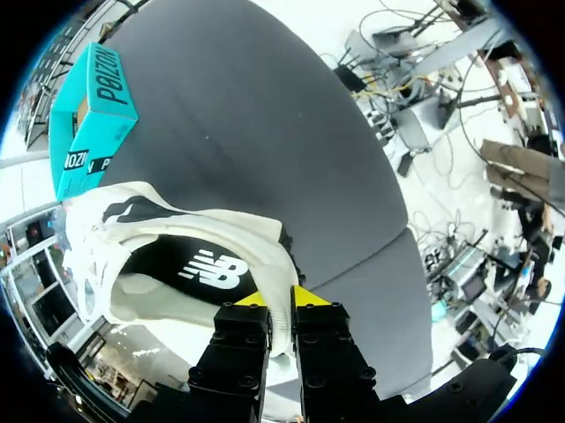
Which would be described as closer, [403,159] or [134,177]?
[134,177]

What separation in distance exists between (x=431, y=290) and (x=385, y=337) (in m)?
1.250

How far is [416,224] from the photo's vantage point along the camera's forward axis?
1.111 meters

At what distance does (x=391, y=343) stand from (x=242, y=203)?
2.068ft

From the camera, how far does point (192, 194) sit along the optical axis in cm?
33.6

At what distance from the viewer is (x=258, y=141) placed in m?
0.312

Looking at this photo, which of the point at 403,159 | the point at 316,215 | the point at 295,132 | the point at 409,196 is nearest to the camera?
the point at 295,132

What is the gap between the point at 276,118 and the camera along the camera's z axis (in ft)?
0.987

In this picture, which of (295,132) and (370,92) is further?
(370,92)

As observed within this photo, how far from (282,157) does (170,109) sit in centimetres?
26.8

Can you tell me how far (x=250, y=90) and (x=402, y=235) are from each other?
430 millimetres

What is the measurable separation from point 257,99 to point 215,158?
0.136 metres

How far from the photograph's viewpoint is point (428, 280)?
3.831ft

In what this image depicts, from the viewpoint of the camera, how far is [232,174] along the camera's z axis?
326 mm

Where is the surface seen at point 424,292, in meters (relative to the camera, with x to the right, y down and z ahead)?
(0.400, 0.215, 0.384)

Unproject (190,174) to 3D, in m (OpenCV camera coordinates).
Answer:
(-0.182, -0.083, 0.327)

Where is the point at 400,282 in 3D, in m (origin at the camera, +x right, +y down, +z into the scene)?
(0.290, 0.164, 0.374)

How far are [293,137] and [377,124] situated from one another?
2.668 feet

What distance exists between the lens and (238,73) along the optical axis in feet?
0.914

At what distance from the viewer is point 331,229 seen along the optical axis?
346mm

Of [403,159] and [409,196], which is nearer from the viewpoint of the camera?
[403,159]

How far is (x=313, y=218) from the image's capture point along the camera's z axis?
0.341 metres

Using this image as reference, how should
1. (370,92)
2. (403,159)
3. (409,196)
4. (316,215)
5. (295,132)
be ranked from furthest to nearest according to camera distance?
(409,196), (403,159), (370,92), (316,215), (295,132)
